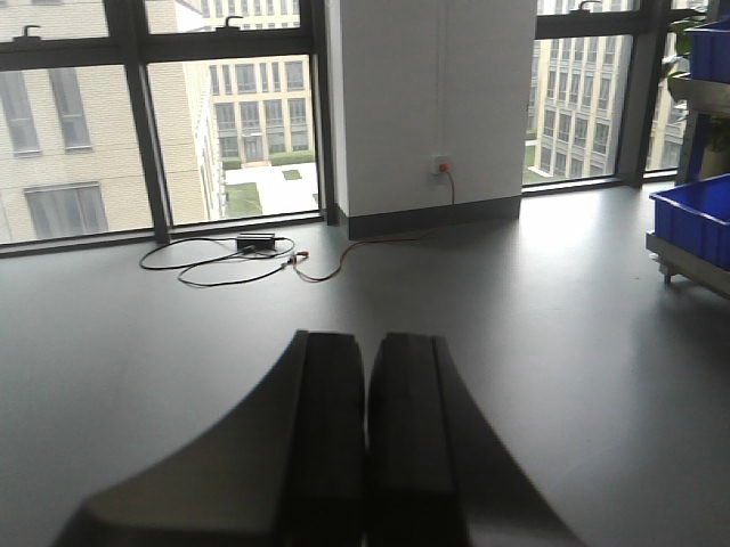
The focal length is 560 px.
Q1. depth from camera for point <696, 141>
Answer in feet. No need to be exact.
A1. 6

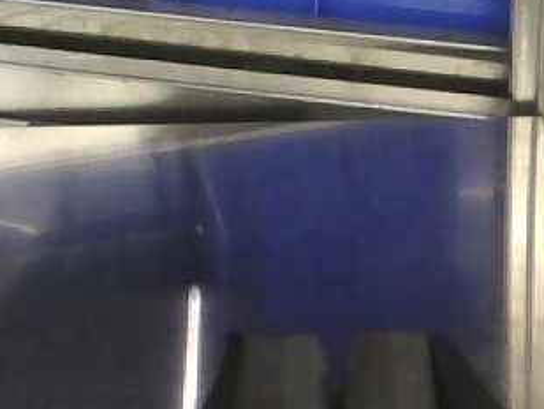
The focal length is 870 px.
Q2. depth from camera for point <294, 53>
Answer in feet. No need to be exact.
A2. 2

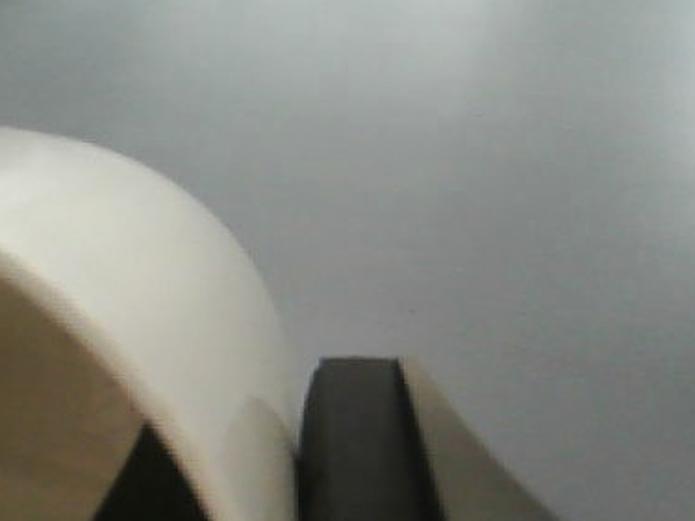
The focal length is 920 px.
Q3. depth from camera for point <356, 106>
Answer in feet. No need to be exact.
A3. 6

